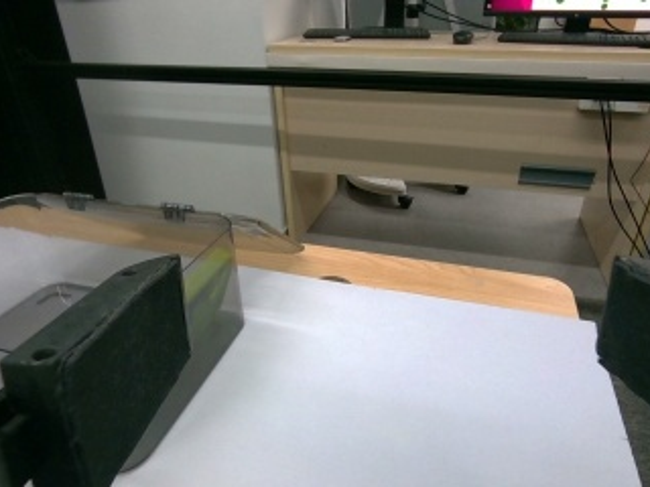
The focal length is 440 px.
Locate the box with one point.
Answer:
(122,260)

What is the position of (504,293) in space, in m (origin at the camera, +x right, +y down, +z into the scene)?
(0.190, 0.052, 0.453)

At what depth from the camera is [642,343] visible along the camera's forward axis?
3.11 inches

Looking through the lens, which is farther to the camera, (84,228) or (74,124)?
(74,124)

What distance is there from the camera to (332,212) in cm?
199.3

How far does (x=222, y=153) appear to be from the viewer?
5.194ft

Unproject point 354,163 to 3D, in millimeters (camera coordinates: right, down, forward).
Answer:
(102, -270, 1485)

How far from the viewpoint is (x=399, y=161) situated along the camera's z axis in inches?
56.44

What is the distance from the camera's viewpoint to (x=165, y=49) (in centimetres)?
143.5

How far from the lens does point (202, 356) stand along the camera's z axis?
0.332m

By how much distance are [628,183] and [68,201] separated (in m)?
1.391

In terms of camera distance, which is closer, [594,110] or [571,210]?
[594,110]

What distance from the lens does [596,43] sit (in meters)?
1.204

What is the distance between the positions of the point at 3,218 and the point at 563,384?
1.612 ft

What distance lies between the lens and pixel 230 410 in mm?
315

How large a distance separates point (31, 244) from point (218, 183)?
1243 mm

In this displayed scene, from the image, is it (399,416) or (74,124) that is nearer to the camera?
(399,416)

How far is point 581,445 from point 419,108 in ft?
3.874
